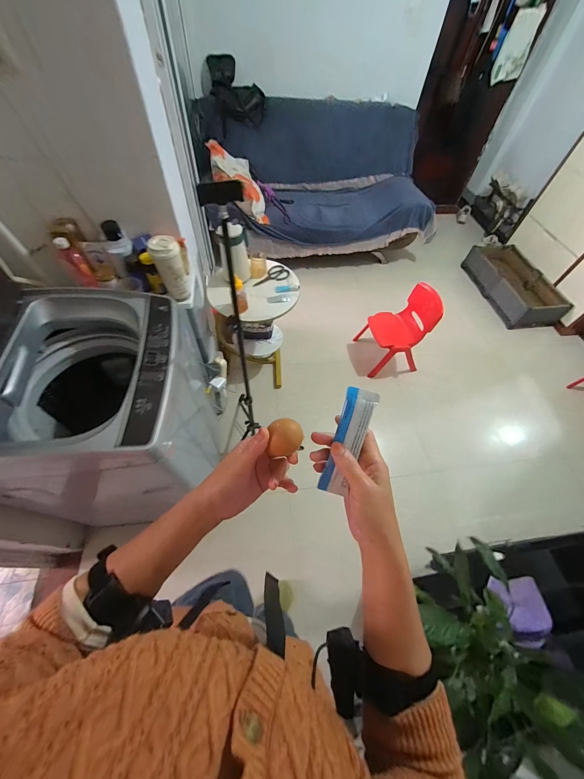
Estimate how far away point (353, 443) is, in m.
0.335
